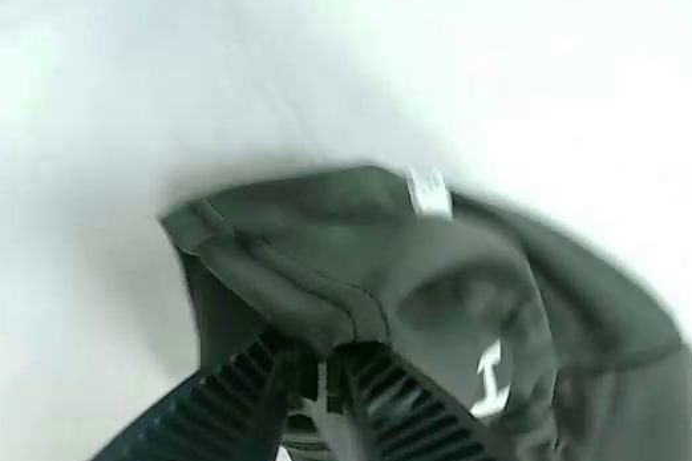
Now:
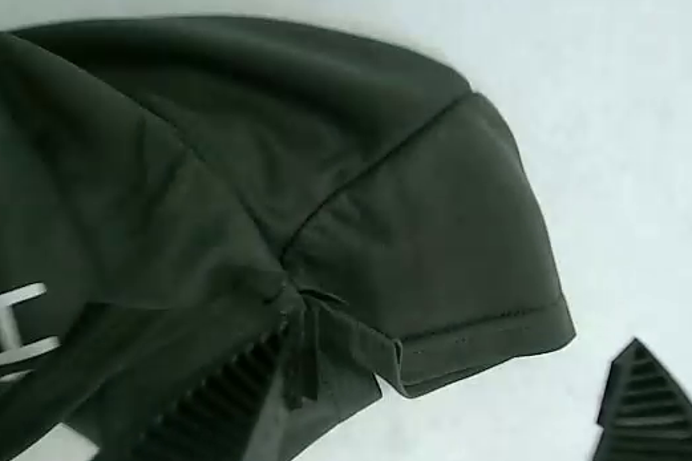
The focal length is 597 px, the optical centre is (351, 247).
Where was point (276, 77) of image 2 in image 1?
[560, 277]
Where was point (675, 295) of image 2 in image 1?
out of view
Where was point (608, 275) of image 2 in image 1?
out of view
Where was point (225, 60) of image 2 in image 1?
[530, 252]
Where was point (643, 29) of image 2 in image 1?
out of view
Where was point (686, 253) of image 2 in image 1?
out of view
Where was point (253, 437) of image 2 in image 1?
on the gripper
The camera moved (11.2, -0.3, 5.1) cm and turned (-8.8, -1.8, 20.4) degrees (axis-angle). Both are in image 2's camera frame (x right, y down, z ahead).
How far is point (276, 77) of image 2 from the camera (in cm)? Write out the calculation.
In image 1: (560, 277)
Lens distortion: small
Corrected for the turn = (560, 277) rotated by (8.8, 1.8, -20.4) degrees = (565, 107)
Parallax in x = 565 - 276 = 289 px
Pixels from centre = 565 - 351 = 214 px
Depth = (focal length * move right - pixels from centre * move ahead) / parallax = (597 * 11.2 - 214 * 5.1) / 289 = (6686.4 - 1091.4) / 289 = 5595 / 289 = 19.4 cm
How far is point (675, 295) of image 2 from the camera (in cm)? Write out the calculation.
In image 1: out of view, so can't triangulate
Depth by eye ~ 24.4 cm
